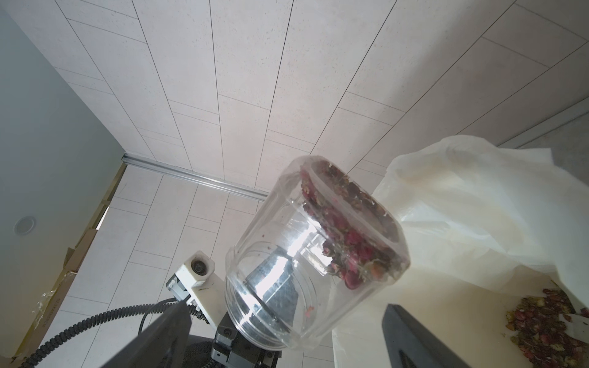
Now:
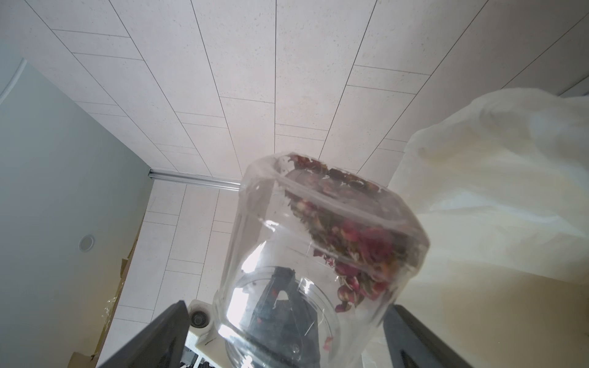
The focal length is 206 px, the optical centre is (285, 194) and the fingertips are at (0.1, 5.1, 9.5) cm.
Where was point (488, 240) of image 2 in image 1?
[440, 252]
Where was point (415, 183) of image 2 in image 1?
[392, 197]
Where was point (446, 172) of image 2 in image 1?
[417, 191]
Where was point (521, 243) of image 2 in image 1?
[463, 256]
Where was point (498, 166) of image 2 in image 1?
[454, 191]
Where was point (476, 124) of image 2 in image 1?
[443, 156]
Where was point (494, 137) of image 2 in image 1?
[454, 168]
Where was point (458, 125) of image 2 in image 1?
[430, 155]
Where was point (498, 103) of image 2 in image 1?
[459, 144]
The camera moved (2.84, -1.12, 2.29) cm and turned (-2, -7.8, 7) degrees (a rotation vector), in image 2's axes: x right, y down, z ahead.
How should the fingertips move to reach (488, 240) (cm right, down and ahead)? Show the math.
Match in image 1: (440, 252)
Lens distortion: small, but non-square pixels can throw off triangulation
Estimated depth ≈ 21.0 cm
Right of the camera ≈ 20.8 cm
Down from the camera ≈ 4.3 cm
Offset = (right, down, depth) − fingertips = (20.8, 4.3, 21.0) − (0.1, 5.1, 9.5) = (20.7, -0.8, 11.5) cm
Between the fingers? no
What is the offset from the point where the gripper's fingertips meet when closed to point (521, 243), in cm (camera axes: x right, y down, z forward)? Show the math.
Match in image 1: (463, 256)
Lens distortion: small, but non-square pixels can throw off triangulation
Estimated depth ≈ 20.0 cm
Right of the camera ≈ 23.0 cm
Down from the camera ≈ 4.3 cm
Offset = (right, down, depth) − fingertips = (23.0, 4.3, 20.0) − (0.1, 5.1, 9.5) = (22.9, -0.8, 10.5) cm
Between the fingers? no
